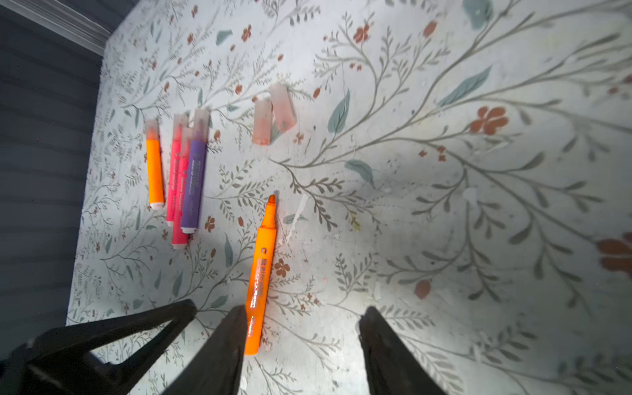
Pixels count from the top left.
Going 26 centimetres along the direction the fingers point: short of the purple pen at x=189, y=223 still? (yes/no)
no

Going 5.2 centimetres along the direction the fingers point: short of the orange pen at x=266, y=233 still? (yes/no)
yes

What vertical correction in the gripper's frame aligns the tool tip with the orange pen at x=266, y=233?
down by 2.3 centimetres

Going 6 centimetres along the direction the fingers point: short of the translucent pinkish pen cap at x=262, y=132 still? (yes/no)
yes

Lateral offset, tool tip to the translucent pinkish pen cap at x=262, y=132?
left by 3.6 centimetres

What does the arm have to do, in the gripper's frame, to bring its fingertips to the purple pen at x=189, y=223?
left by 12.2 centimetres, down by 4.8 centimetres, forward by 14.1 centimetres

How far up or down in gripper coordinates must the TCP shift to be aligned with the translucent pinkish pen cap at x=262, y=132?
up by 4.3 centimetres

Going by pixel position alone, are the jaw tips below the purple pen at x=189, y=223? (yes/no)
yes

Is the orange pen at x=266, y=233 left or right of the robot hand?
left

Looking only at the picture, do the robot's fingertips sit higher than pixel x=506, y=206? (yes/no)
no

